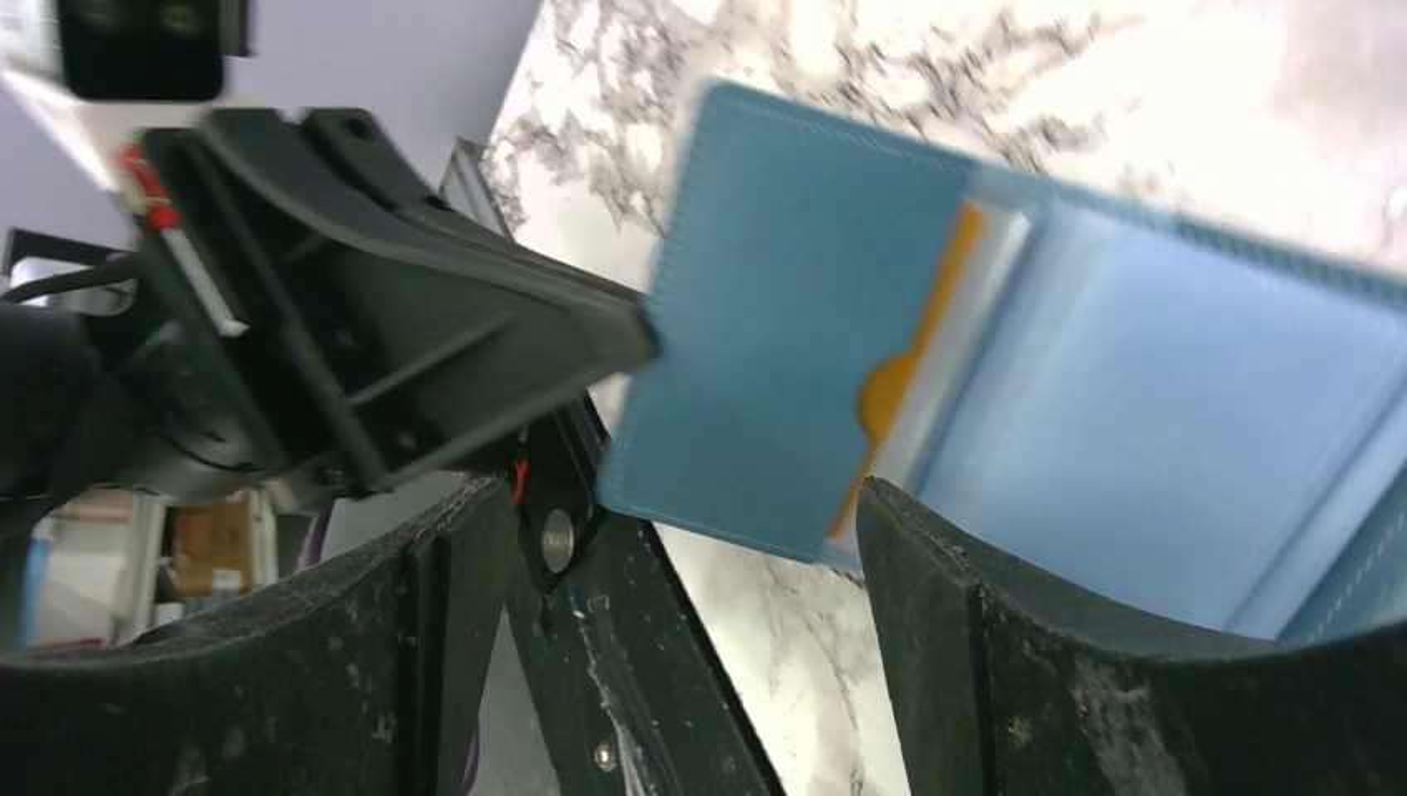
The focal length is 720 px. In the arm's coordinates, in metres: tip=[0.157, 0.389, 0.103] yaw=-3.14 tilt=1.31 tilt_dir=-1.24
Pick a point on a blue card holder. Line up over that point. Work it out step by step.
Blue card holder: at (1150, 427)
Where the gripper would land: (776, 504)
Gap right in the image: about 0.068 m
Gap up in the image: about 0.011 m
Image right, in the arm's axes = (cos(yaw), sin(yaw)) = (cos(-3.14), sin(-3.14)) = (-1.000, -0.002)
Image up, in the arm's axes = (-sin(yaw), cos(yaw)) = (0.002, -1.000)
Move = gap right * image right + gap up * image up = 0.068 * (-1.000, -0.002) + 0.011 * (0.002, -1.000) = (-0.068, -0.011) m
Target = tip + move = (0.157, 0.389) + (-0.068, -0.011) = (0.089, 0.378) m
Distance to move = sqrt((-0.068)^2 + (-0.011)^2) = 0.069 m
Lined up before the move (within 0.02 m)? 0.069 >= 0.02, so no
